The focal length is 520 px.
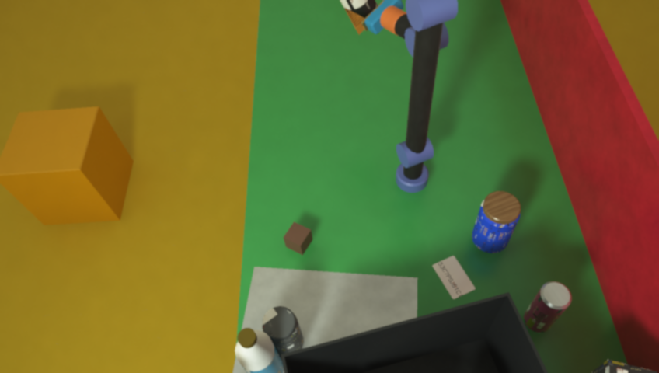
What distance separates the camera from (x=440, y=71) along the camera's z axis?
144.5 centimetres

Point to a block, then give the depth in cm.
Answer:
(298, 238), 112.8 cm

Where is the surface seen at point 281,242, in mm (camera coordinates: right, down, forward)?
(-108, 127, 1175)

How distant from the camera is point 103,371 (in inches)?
73.06

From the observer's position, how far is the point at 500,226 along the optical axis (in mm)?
1026

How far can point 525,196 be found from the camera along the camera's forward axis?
1.198 metres

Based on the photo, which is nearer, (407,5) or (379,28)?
(407,5)

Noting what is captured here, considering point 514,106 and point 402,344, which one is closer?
point 402,344

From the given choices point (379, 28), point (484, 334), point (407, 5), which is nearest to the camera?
point (407, 5)

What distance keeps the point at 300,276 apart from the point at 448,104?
61.0 cm

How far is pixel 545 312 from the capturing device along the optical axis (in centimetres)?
94.1

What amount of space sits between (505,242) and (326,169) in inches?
17.85

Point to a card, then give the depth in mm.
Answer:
(453,277), 1098 mm

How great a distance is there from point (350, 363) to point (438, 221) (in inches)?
15.84

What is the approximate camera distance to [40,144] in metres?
1.986

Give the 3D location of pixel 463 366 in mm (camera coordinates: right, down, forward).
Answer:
(256, 343, 993)

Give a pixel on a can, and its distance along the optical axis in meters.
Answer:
(547,306), 0.923 meters

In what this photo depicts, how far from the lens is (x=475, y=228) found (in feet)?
3.612

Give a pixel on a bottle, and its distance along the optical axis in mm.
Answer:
(257,353), 865 mm

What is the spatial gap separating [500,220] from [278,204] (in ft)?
1.658

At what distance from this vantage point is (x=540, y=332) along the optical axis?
101.4cm
